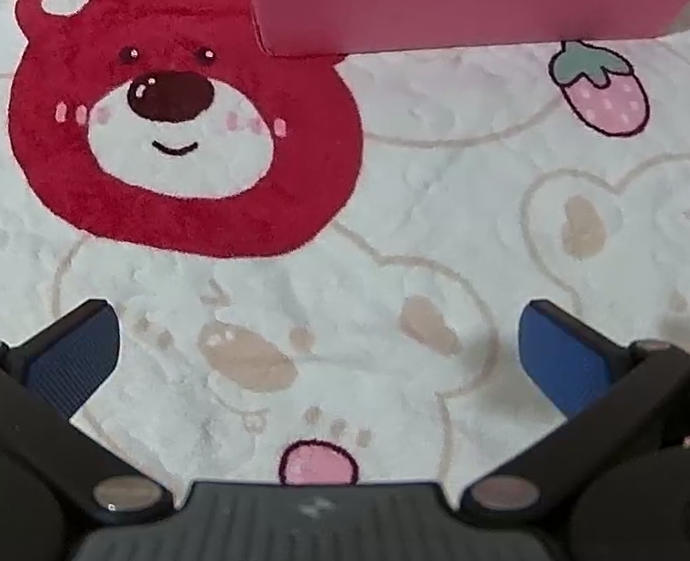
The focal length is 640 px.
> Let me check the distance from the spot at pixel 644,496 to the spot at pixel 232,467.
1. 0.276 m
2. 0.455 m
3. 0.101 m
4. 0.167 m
1. 0.276 m
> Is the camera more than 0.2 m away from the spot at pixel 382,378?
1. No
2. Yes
2. Yes
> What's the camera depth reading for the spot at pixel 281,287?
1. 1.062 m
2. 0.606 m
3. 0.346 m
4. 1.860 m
3. 0.346 m
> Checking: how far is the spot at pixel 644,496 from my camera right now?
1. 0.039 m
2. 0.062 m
2. 0.062 m
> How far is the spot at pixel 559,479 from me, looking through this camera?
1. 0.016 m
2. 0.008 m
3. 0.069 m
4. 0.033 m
3. 0.069 m
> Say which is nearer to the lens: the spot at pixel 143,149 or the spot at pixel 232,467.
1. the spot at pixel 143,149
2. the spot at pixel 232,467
2. the spot at pixel 232,467
